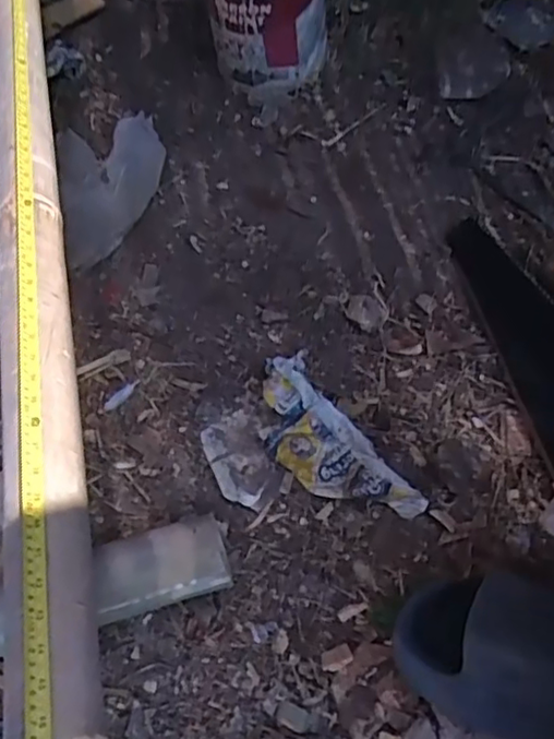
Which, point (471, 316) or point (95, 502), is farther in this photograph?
point (471, 316)

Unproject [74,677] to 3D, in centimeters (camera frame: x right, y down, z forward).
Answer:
(-14.9, 22.6, 49.2)

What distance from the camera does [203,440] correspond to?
76.1cm

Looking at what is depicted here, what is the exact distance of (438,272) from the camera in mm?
883

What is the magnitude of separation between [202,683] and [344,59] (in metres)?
0.947

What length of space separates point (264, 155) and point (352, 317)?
1.035 ft

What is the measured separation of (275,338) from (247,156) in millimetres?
318

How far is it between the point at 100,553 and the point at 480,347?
48.7cm

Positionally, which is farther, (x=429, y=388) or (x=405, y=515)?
(x=429, y=388)

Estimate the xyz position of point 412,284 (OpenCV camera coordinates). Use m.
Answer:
(0.172, -0.107, 0.871)

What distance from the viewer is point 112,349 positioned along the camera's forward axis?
831 millimetres

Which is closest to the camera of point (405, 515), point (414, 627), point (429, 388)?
point (414, 627)

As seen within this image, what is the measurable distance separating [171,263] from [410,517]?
45.2 centimetres

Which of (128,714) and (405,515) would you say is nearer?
(128,714)

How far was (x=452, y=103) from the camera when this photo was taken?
1.047 metres

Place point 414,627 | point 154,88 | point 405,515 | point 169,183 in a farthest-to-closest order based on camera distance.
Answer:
point 154,88 > point 169,183 > point 405,515 > point 414,627

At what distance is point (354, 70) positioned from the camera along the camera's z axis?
112.1 cm

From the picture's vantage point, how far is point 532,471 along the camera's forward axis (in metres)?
0.720

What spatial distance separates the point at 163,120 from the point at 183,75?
124 mm

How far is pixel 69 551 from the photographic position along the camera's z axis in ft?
1.833

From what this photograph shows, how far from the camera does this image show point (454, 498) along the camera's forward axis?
27.61 inches

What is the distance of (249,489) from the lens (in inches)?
28.18

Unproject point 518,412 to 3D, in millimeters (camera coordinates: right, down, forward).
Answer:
(270, 48, 761)
